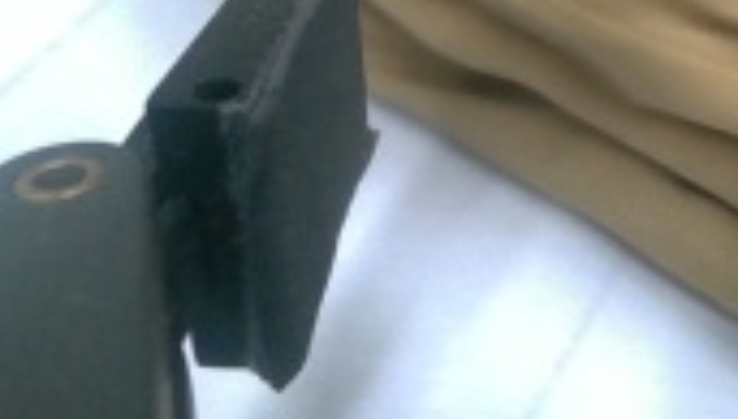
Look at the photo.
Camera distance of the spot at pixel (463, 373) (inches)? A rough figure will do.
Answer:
Close to 6 in.
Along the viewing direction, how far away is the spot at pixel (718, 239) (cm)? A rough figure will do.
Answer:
That's 15 cm.
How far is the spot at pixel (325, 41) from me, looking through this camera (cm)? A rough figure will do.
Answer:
That's 10 cm.
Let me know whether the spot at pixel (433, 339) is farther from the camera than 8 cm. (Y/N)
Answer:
Y
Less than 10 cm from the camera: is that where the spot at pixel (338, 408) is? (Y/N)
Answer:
N
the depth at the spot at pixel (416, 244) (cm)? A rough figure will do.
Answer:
The depth is 15 cm.
